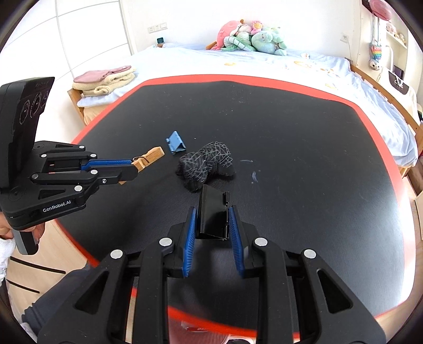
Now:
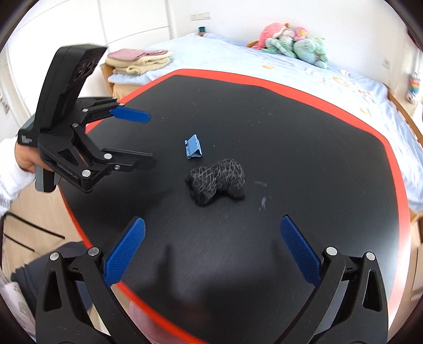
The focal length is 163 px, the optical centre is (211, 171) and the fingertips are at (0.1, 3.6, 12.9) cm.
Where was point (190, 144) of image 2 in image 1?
[172, 140]
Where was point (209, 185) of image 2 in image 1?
[200, 167]
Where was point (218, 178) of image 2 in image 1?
[207, 159]
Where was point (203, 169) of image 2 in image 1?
[192, 154]
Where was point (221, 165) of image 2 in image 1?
[208, 147]
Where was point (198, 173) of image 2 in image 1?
[188, 158]
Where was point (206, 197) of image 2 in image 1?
[199, 180]
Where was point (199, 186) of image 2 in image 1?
[191, 169]
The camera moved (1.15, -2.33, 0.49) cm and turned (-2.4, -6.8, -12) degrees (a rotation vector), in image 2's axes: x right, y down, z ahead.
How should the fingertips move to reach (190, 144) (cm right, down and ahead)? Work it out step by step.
In image 1: (172, 140)
Lens distortion: small
Corrected for the turn = (172, 140) rotated by (2.4, 6.8, 12) degrees = (199, 128)
Parallax in y = 128 − 144 = -16 px
Pixels from centre = 128 − 171 = -43 px
Depth = (focal length × move down − pixels from centre × move ahead) ÷ parallax = (163 × (-2.33) − (-43) × 0.49) ÷ (-16) = (-379.79 − (-21.07)) ÷ (-16) = -358.72 ÷ (-16) = 22.4 cm
Right of the camera = (x − centre x) × depth ÷ focal length = (190 − 211) × 22.4 ÷ 163 = -2.9 cm
Down from the camera = (y − centre y) × depth ÷ focal length = (144 − 171) × 22.4 ÷ 163 = -3.7 cm
Offset = (right, down, depth) − fingertips = (-2.9, -3.7, 22.4) − (0.1, 3.6, 12.9) = (-3.0, -7.3, 9.5) cm
If I closed now, would that point be between the fingertips? no
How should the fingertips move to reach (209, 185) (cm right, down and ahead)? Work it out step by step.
In image 1: (200, 167)
Lens distortion: small
Corrected for the turn = (200, 167) rotated by (2.4, 6.8, 12) degrees = (221, 160)
Parallax in y = 160 − 185 = -25 px
Pixels from centre = 160 − 171 = -11 px
Depth = (focal length × move down − pixels from centre × move ahead) ÷ parallax = (163 × (-2.33) − (-11) × 0.49) ÷ (-25) = (-379.79 − (-5.39)) ÷ (-25) = -374.4 ÷ (-25) = 15.0 cm
Right of the camera = (x − centre x) × depth ÷ focal length = (209 − 211) × 15.0 ÷ 163 = -0.2 cm
Down from the camera = (y − centre y) × depth ÷ focal length = (185 − 171) × 15.0 ÷ 163 = 1.3 cm
Offset = (right, down, depth) − fingertips = (-0.2, 1.3, 15.0) − (0.1, 3.6, 12.9) = (-0.3, -2.3, 2.1) cm
If I closed now, would that point be between the fingertips? no
